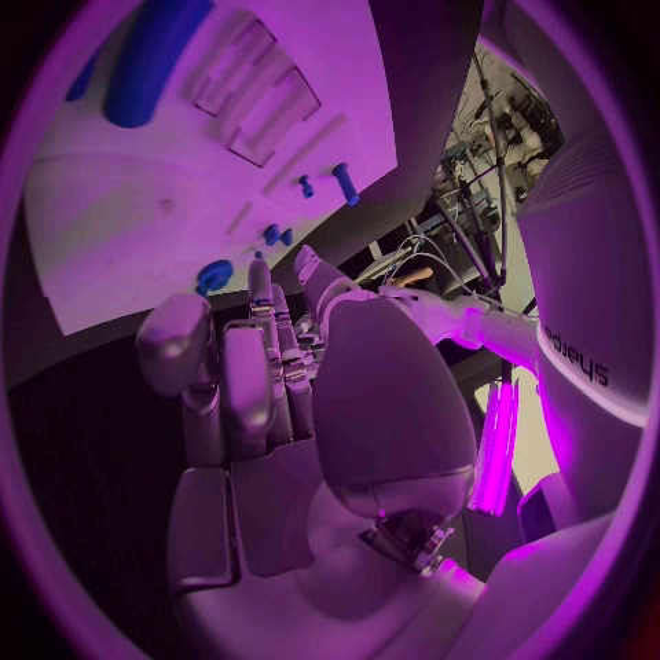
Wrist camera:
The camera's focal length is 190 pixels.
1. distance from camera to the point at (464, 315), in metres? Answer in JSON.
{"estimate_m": 0.381}
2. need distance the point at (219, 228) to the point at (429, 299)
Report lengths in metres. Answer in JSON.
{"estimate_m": 0.379}
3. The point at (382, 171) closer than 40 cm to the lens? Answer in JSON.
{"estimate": true}
